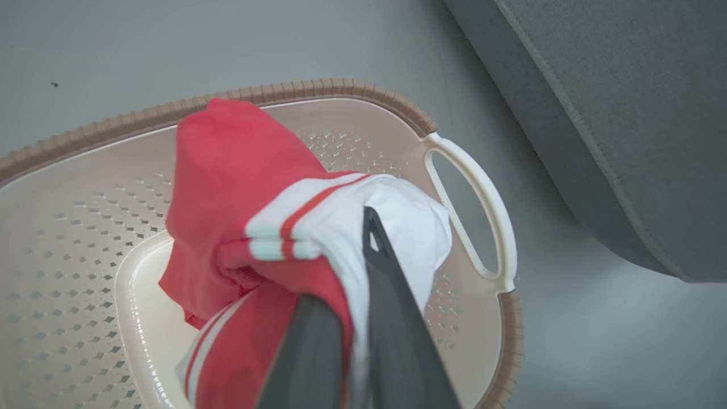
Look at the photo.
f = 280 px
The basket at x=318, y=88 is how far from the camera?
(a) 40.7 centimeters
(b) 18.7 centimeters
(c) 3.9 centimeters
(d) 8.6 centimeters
b
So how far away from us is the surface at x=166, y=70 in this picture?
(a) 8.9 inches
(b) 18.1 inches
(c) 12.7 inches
c
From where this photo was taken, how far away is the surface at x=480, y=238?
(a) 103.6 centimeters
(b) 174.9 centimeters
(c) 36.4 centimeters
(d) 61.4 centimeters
c
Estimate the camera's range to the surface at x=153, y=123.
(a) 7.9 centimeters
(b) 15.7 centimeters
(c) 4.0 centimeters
b
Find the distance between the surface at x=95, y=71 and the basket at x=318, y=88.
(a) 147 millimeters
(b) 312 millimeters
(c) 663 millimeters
b
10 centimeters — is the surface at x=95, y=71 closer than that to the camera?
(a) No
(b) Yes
a
